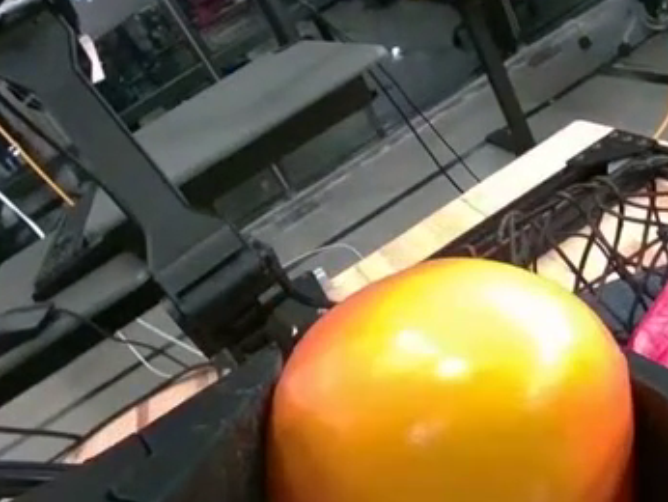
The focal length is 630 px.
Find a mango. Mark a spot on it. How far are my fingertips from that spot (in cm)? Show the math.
Where the fingertips would meet: at (448, 373), depth ≈ 10.9 cm
Mango: at (448, 427), depth ≈ 7.7 cm
Ahead = object depth - fingertip depth = 7.7 - 10.9 = -3.2 cm
Right of the fingertips ≈ -0.3 cm
Down from the fingertips ≈ 0.1 cm
Distance = √(ahead² + right² + down²) = √((-3.2)² + (-0.3)² + 0.1²) = 3.2 cm
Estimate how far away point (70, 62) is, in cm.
42.0
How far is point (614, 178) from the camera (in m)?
0.538
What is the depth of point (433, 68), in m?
3.610
